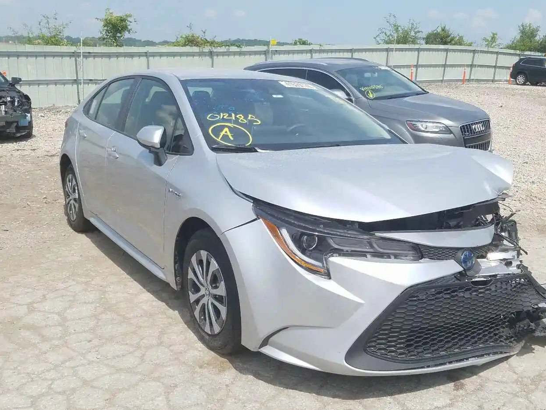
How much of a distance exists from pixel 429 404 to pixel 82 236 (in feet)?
13.0

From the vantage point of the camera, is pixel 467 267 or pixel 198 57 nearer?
pixel 467 267

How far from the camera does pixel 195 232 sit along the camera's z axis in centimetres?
360

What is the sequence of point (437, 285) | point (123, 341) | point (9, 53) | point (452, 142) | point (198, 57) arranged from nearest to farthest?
point (437, 285) < point (123, 341) < point (452, 142) < point (9, 53) < point (198, 57)

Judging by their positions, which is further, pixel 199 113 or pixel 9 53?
pixel 9 53

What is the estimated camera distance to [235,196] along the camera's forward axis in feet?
10.7

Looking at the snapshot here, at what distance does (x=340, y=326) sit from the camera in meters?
2.85

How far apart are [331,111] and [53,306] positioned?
250 centimetres

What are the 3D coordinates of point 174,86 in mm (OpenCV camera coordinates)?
(-706, -852, 4273)

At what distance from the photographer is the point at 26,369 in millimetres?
3443

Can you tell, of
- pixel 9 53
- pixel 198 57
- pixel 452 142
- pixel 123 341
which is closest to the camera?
pixel 123 341

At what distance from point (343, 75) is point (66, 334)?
655cm

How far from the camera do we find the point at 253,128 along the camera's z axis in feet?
13.0

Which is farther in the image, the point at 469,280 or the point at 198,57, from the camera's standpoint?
the point at 198,57

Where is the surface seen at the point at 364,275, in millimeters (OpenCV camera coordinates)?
(435, 335, 2805)

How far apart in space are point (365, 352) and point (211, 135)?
1.71 meters

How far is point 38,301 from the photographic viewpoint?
4.38 metres

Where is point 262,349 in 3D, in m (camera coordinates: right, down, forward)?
(-0.06, 0.77, 3.16)

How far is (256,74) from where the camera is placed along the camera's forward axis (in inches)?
190

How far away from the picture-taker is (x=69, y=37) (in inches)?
1371

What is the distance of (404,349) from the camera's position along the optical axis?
116 inches

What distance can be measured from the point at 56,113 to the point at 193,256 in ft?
46.9

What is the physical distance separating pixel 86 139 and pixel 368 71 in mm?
5643
